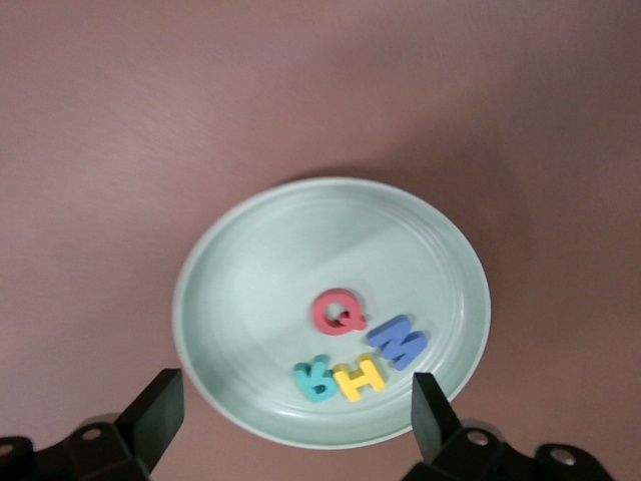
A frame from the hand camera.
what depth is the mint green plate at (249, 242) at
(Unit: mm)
248 mm

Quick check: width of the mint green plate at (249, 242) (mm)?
198 mm

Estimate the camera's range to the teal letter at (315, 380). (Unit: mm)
281 mm

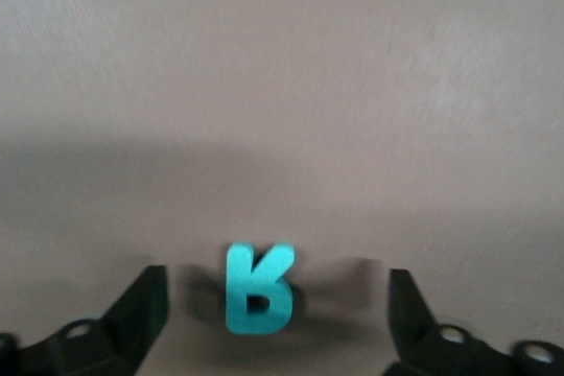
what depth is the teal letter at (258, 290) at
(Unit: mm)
154 mm

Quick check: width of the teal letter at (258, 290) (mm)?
25 mm

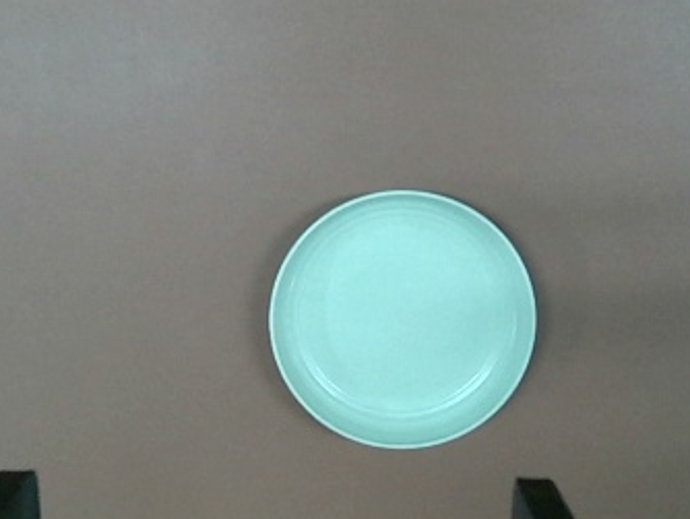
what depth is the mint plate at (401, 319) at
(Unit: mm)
623 mm

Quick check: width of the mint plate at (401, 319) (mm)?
202 mm

